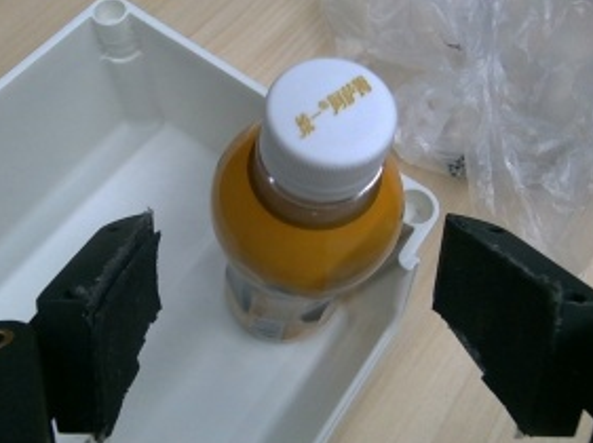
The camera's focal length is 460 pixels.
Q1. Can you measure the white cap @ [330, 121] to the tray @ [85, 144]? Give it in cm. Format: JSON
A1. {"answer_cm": 21.0}

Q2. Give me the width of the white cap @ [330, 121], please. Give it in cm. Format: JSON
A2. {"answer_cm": 2.7}

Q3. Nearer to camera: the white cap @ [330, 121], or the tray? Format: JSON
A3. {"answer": "white cap"}

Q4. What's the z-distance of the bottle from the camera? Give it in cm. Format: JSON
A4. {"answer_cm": 10.4}

